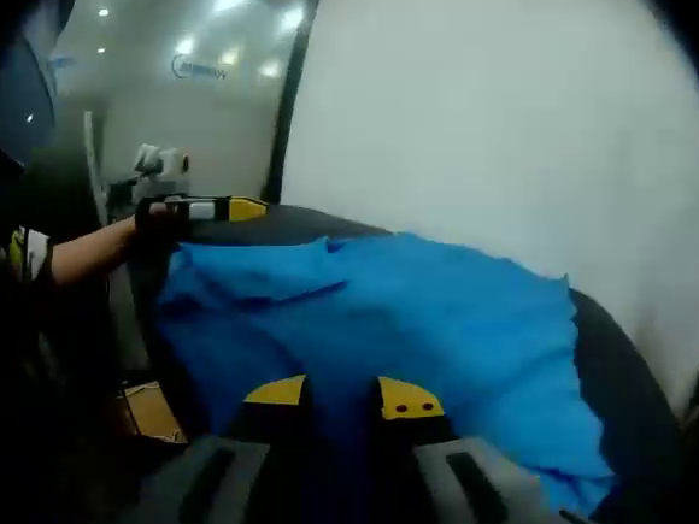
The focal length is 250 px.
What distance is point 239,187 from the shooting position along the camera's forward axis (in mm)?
1032

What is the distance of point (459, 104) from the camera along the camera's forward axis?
596 millimetres

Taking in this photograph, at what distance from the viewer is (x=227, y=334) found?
0.153 metres

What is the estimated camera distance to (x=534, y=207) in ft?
1.778

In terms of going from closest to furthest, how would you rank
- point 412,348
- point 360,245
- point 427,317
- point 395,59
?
point 412,348 < point 427,317 < point 360,245 < point 395,59

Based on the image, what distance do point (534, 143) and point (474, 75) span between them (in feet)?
0.903

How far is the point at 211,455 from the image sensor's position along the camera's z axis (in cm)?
4.8

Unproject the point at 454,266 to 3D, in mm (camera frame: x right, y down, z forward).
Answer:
(182, 8, 413)

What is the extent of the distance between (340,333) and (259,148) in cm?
109.1

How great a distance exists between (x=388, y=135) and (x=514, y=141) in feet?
1.296

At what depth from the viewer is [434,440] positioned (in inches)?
2.42

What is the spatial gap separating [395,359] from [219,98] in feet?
3.650

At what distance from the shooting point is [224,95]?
789mm

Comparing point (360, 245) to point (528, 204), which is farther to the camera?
point (528, 204)

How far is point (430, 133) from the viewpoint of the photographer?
66.8 centimetres

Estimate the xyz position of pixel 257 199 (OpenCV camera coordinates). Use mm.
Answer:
(-436, -298, 1127)

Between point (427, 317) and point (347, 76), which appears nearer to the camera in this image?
point (427, 317)

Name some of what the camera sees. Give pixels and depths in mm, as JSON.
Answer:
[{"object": "bright blue cloth", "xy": [409, 322], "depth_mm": 210}]
